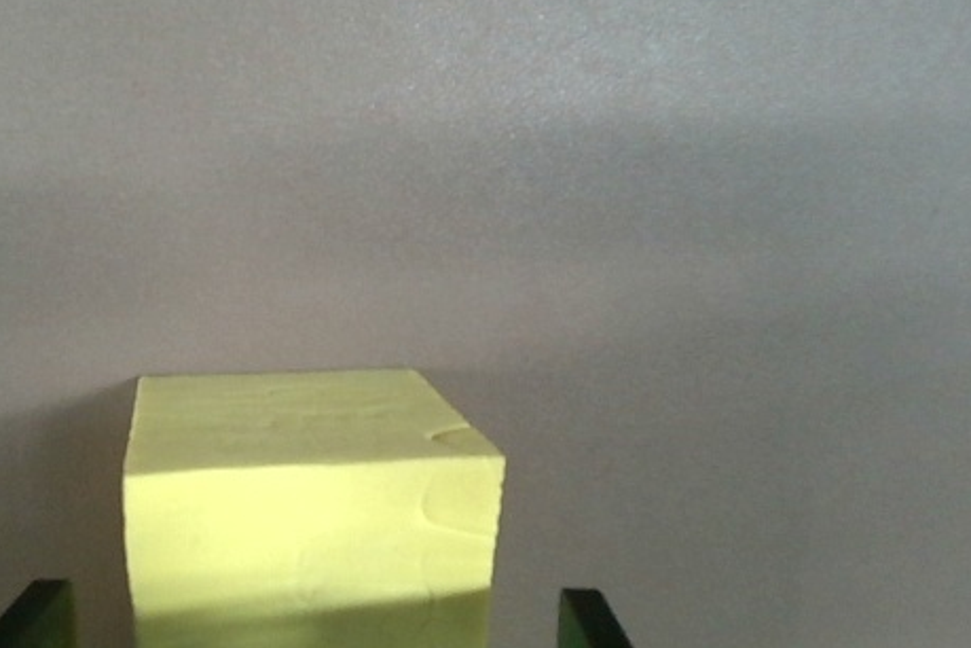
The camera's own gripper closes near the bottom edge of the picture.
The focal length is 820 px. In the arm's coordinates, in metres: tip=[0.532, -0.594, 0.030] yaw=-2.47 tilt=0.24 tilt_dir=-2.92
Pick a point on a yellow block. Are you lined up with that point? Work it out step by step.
Yellow block: at (314, 600)
Spot straight below the gripper: (319, 630)
Offset right in the image ≈ -0.005 m
Offset up in the image ≈ 0.023 m
Image right, in the arm's axes = (cos(yaw), sin(yaw)) = (cos(-2.47), sin(-2.47)) = (-0.783, -0.622)
Image up, in the arm's axes = (-sin(yaw), cos(yaw)) = (0.622, -0.783)
Move = offset right * image right + offset up * image up = -0.005 * (-0.783, -0.622) + 0.023 * (0.622, -0.783) = (0.018, -0.015) m
Goal = tip + move = (0.532, -0.594) + (0.018, -0.015) = (0.550, -0.609) m
Distance to move = sqrt(0.018^2 + (-0.015)^2) = 0.023 m
Lined up (within 0.02 m)? 0.023 >= 0.02, so no
